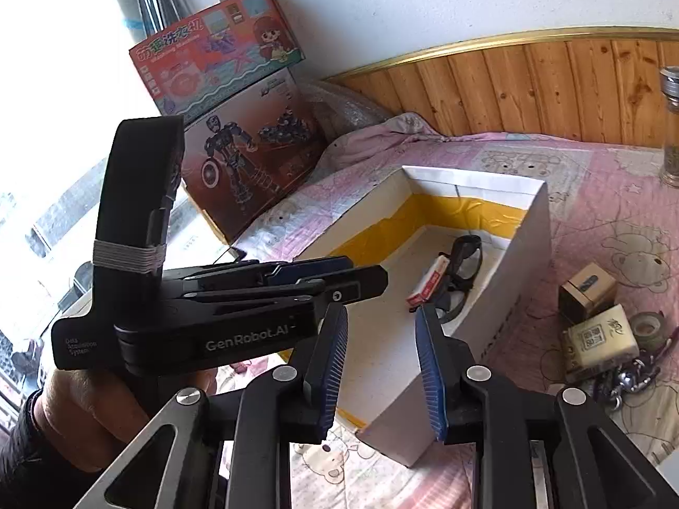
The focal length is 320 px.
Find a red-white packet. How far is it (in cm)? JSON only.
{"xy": [429, 280], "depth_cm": 39.6}
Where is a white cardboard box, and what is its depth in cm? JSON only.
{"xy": [531, 251], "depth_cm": 30.6}
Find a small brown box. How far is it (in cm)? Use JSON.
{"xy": [586, 289], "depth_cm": 27.1}
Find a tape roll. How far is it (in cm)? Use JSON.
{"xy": [648, 327], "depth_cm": 23.1}
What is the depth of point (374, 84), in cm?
81.9
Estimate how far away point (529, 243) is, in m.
0.300
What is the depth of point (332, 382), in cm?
8.1
